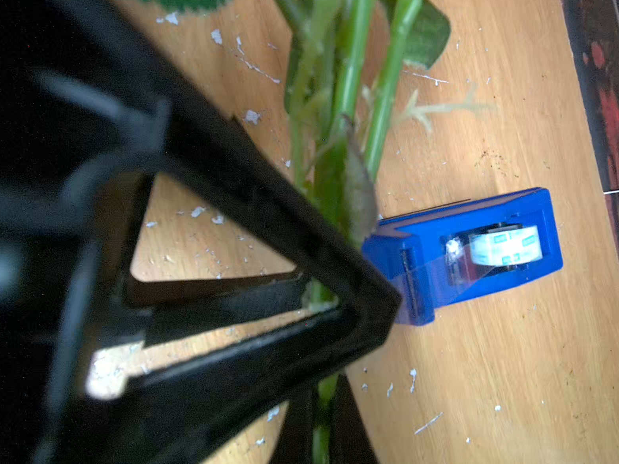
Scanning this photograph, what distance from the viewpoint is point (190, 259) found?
15.5cm

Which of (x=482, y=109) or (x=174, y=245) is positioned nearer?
(x=174, y=245)

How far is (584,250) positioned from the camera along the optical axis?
336 millimetres

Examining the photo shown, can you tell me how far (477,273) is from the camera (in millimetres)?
163

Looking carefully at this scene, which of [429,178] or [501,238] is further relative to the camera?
[429,178]

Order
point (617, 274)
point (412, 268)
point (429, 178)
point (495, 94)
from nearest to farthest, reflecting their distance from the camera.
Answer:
point (412, 268) < point (429, 178) < point (495, 94) < point (617, 274)

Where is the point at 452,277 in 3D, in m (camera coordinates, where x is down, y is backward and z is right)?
(0.026, -0.158, 0.086)

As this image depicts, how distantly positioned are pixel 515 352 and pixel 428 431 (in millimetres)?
128

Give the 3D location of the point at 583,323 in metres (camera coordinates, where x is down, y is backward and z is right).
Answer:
(0.106, -0.321, 0.339)

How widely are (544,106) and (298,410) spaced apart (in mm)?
432

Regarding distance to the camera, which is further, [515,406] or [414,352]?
[515,406]

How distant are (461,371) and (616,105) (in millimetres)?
423

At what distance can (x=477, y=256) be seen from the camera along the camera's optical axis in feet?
0.54

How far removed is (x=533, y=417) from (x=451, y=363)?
0.13 metres

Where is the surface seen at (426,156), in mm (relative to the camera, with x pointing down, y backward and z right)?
(-63, -234, 104)

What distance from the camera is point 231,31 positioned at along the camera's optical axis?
6.80 inches

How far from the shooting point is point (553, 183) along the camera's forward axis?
31.7 cm

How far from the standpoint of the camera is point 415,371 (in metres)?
0.21

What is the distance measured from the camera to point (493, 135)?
0.28 metres

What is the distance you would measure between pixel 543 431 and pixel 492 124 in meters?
0.30

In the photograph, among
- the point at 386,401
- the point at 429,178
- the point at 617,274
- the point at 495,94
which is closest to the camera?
the point at 386,401

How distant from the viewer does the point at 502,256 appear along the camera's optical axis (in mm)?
159

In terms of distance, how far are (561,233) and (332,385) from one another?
0.38 metres
